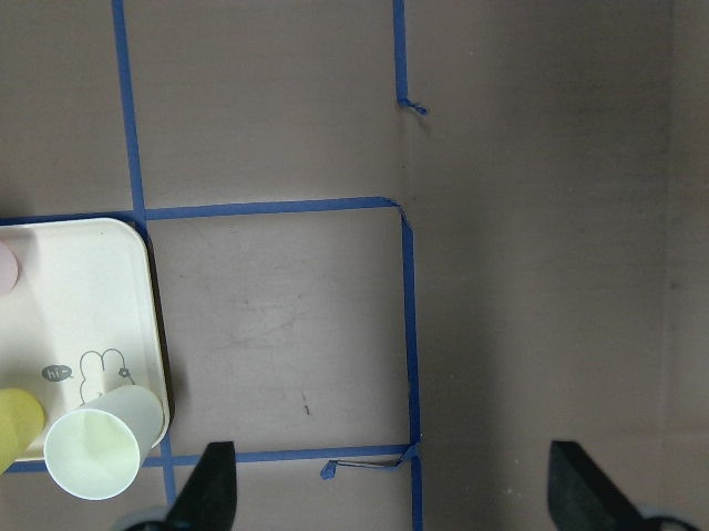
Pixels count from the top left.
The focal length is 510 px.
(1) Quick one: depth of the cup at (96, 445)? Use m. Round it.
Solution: 0.46 m
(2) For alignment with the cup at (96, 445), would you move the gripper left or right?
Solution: Left
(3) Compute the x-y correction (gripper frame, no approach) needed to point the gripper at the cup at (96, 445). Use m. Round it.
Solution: 0.25 m to the left, 0.14 m down
